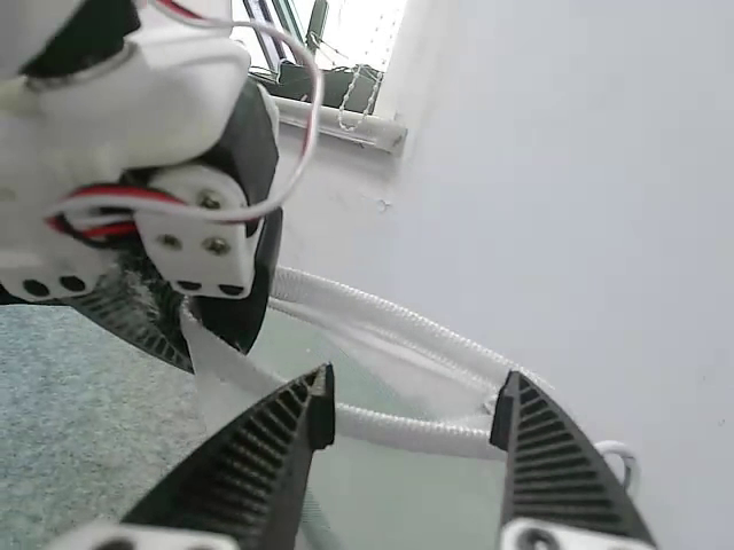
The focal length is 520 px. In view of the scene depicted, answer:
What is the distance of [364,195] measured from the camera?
66.5cm

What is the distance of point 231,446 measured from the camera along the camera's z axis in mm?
95

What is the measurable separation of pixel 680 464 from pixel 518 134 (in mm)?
322

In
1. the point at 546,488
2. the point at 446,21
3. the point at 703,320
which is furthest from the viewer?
the point at 446,21

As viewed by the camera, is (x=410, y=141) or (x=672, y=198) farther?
(x=410, y=141)

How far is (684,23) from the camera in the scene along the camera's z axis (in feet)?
1.361

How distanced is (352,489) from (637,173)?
349mm

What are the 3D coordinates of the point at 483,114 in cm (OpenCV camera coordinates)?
(11.1, -17.0, 54.3)

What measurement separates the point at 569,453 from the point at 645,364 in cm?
37.7

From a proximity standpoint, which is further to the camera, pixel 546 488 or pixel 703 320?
pixel 703 320

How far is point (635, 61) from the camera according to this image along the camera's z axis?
44.0cm

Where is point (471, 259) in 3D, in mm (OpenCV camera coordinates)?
(100, -17, 544)

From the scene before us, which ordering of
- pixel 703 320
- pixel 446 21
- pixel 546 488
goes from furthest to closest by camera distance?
pixel 446 21 → pixel 703 320 → pixel 546 488

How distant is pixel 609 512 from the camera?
0.081 meters

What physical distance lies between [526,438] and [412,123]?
21.83 inches

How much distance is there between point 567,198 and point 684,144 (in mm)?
100

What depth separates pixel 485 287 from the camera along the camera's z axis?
532mm

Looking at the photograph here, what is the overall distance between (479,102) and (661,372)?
0.316 m

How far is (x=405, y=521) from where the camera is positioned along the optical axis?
39.6 centimetres

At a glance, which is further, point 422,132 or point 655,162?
point 422,132

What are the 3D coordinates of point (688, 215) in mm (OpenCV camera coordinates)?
(244, -47, 406)

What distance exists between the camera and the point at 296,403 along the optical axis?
4.43 inches

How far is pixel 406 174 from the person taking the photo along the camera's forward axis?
2.018ft
